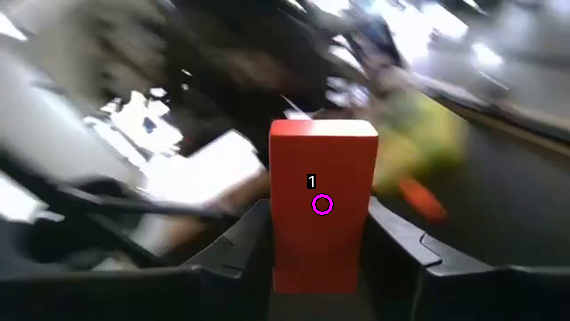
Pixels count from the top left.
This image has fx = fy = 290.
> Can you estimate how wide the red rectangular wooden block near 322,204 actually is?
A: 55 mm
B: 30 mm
B
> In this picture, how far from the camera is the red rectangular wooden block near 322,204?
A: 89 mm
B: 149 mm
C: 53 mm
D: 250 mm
A
